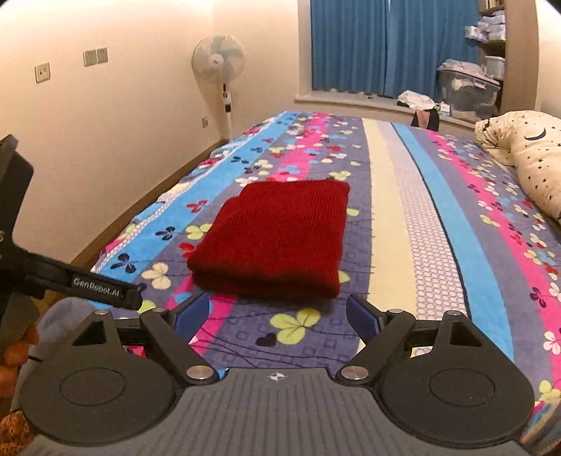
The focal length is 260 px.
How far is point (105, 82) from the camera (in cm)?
107.3
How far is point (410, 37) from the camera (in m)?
1.883
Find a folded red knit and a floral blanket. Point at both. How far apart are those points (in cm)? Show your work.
Folded red knit: pixel (277, 241), depth ~ 44.3 cm
Floral blanket: pixel (438, 217), depth ~ 64.2 cm
Gap in the image plane ~ 45.9 cm
Depth gap = 64.2 - 44.3 = 19.9 cm
Total distance = sqrt(gap in the image plane**2 + depth gap**2) = sqrt(45.9**2 + 19.9**2) = 50.0 cm
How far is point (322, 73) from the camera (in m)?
2.456
